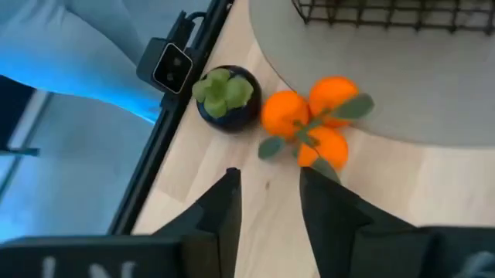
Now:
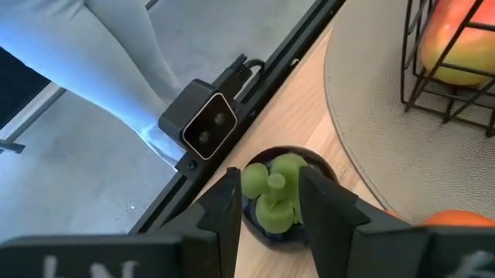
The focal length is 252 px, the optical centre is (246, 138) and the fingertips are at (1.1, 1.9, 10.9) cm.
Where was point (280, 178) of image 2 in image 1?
[209, 81]
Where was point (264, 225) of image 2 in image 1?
[212, 114]
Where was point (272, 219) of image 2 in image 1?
[216, 109]
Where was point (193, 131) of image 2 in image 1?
[161, 74]
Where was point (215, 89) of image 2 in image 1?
[168, 41]
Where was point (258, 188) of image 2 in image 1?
[203, 94]
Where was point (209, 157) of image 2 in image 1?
[179, 91]
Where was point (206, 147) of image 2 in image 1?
[174, 84]
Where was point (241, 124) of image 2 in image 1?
[198, 65]
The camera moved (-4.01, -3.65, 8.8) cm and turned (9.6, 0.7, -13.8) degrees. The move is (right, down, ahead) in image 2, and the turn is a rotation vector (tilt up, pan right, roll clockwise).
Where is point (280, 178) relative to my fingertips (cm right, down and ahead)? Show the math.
Same point in image 1: (209, 81)
Lens distortion: small
Without the rotation = (209, 81) rotated by (-9.6, -0.7, 13.8) degrees = (216, 116)
Shift in x = 216 - 280 = -64 px
Pixels from centre = 216 - 246 = -30 px
Depth = (focal length * move right - pixels from centre * move ahead) / shift = (252 * (-4.01) - (-30) * 8.8) / (-64) = (-1010.52 - (-264)) / (-64) = -746.52 / (-64) = 11.7 cm
Right of the camera = (x - centre x) * depth / focal length = (280 - 246) * 11.7 / 252 = 1.6 cm
Down from the camera = (y - centre y) * depth / focal length = (178 - 138) * 11.7 / 252 = 1.9 cm
From the fingertips = (right, down, depth) - fingertips = (1.6, 1.9, 11.7) - (1.1, 1.9, 10.9) = (0.5, 0.0, 0.8) cm
Between the fingers? maybe
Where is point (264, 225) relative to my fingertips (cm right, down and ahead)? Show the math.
Same point in image 1: (212, 114)
Lens distortion: small
Without the rotation = (212, 114) rotated by (-9.6, -0.7, 13.8) degrees = (211, 148)
Shift in y = 148 - 225 = -77 px
Pixels from centre = 148 - 138 = 10 px
Depth = (focal length * move down - pixels from centre * move ahead) / shift = (252 * (-3.65) - 10 * 8.8) / (-77) = (-919.8 - 88) / (-77) = -1007.8 / (-77) = 13.1 cm
Right of the camera = (x - centre x) * depth / focal length = (264 - 246) * 13.1 / 252 = 0.9 cm
Down from the camera = (y - centre y) * depth / focal length = (225 - 138) * 13.1 / 252 = 4.5 cm
From the fingertips = (right, down, depth) - fingertips = (0.9, 4.5, 13.1) - (1.1, 1.9, 10.9) = (-0.2, 2.6, 2.2) cm
Between the fingers? no
